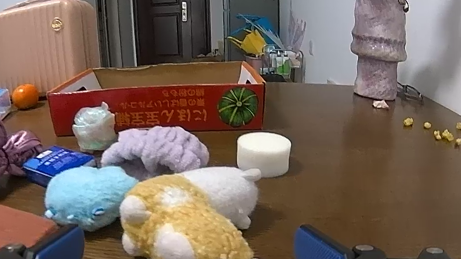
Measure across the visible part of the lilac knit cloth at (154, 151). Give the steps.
True span ≈ 10.7 cm
Endpoints: (101, 158), (205, 146)
Span in the image = sqrt((205 - 101)^2 + (158 - 146)^2) = 105 px
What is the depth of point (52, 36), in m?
0.659
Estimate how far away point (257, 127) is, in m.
0.471
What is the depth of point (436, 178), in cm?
31.3
